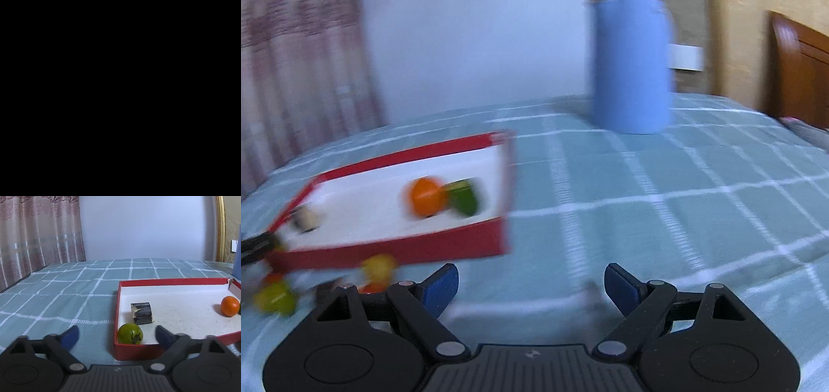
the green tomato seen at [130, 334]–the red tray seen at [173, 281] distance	199 mm.
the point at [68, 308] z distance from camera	279 mm.
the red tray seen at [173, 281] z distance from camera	308 mm.
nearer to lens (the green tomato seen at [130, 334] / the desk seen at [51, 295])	The green tomato.
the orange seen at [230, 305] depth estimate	202 mm.
